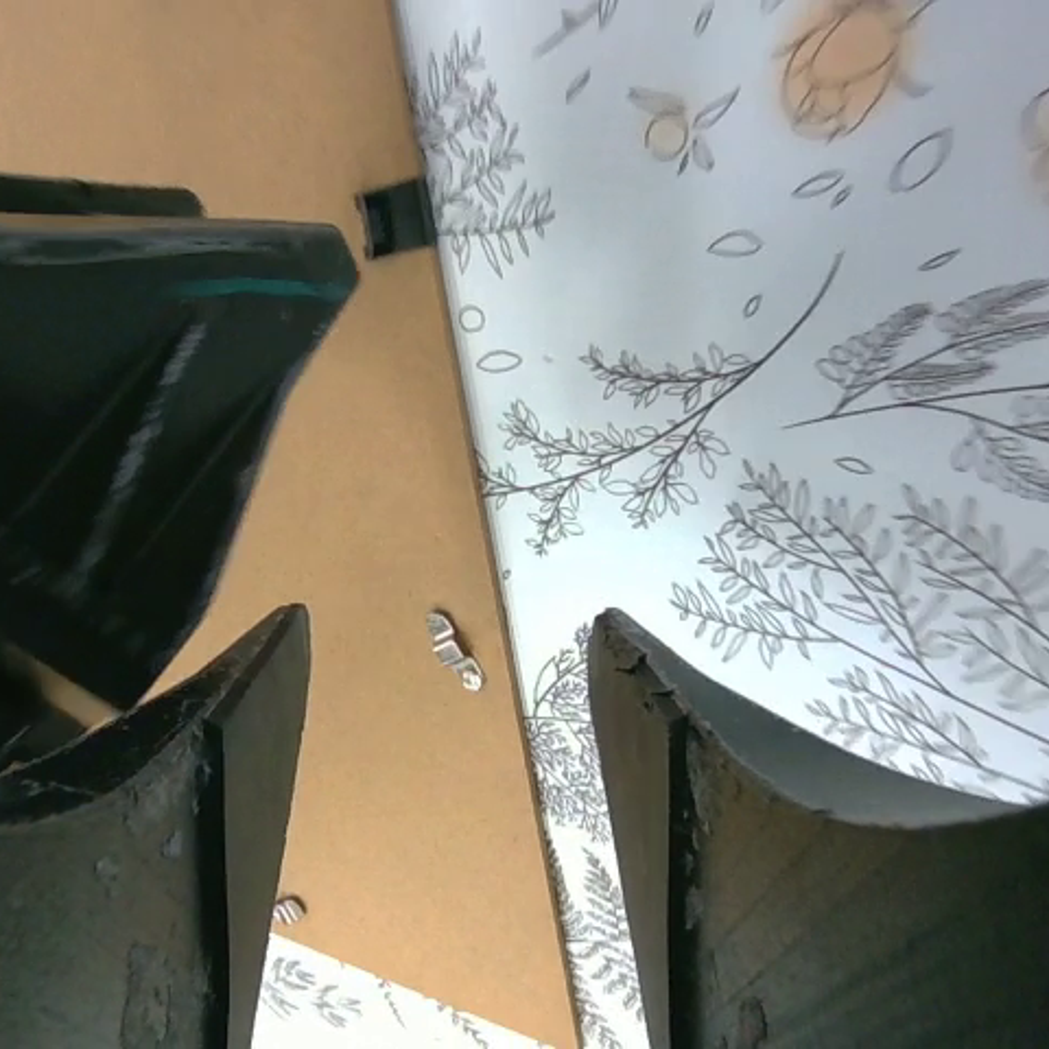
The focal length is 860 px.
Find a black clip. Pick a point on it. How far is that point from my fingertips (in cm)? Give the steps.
Where the fingertips would meet: pixel (445, 629), depth ≈ 14.9 cm
Black clip: pixel (401, 224), depth ≈ 19.1 cm
Ahead = object depth − fingertip depth = 19.1 − 14.9 = 4.2 cm
Right of the fingertips ≈ -1.0 cm
Down from the fingertips ≈ -8.5 cm
Total distance = √(ahead² + right² + down²) = √(4.2² + (-1.0)² + (-8.5)²) = 9.5 cm
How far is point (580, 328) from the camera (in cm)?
17.5
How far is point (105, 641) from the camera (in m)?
0.113
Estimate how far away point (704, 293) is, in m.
0.159
